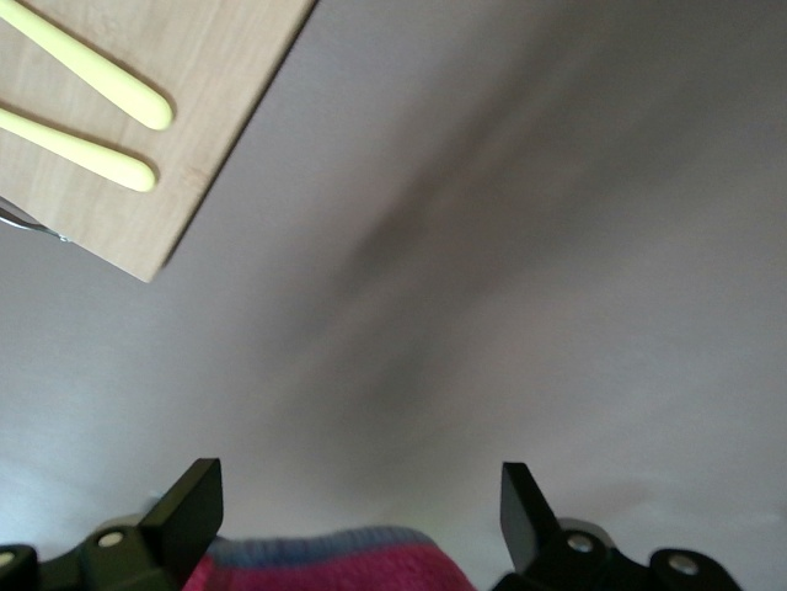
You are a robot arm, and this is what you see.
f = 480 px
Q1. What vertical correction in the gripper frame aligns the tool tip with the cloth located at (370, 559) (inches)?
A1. down by 1.7

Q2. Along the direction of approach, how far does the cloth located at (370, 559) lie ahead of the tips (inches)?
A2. 0.6

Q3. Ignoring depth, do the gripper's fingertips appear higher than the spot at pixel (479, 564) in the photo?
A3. yes

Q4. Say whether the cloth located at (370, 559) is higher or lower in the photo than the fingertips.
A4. lower

